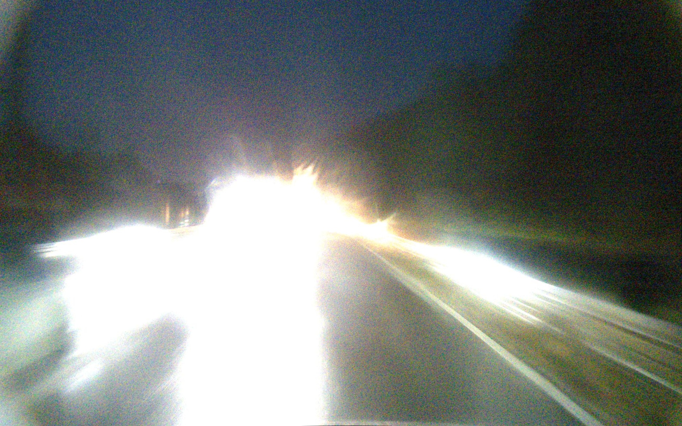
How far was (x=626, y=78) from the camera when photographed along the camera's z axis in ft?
94.9

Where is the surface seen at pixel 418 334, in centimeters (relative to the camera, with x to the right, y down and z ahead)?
(93, 154, 742)

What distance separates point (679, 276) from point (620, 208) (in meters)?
4.92

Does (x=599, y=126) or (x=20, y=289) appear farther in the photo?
(x=599, y=126)

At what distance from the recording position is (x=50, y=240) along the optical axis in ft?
17.8

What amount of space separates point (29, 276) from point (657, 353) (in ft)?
16.6

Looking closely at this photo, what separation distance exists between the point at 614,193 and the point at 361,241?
1732 cm

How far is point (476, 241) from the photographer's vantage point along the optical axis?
18487 mm

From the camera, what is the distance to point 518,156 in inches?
970

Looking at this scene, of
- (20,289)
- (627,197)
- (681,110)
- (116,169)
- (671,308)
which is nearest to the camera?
(20,289)

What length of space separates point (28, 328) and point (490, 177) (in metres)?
22.7

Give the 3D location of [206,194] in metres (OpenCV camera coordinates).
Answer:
(-8.89, -0.91, 36.48)

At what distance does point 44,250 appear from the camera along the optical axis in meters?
4.85

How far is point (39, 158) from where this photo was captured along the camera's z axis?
1262cm

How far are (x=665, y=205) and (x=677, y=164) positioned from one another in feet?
6.29

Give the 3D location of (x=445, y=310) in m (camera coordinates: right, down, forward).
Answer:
(1.61, 1.56, 9.31)

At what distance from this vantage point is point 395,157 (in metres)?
70.1

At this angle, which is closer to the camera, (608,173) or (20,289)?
(20,289)

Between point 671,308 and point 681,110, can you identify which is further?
point 681,110

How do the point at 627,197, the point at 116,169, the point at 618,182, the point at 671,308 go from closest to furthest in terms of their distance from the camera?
the point at 671,308, the point at 627,197, the point at 618,182, the point at 116,169

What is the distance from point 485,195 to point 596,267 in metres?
14.4

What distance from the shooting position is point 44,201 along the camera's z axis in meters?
13.1

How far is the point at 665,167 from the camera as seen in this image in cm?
1335
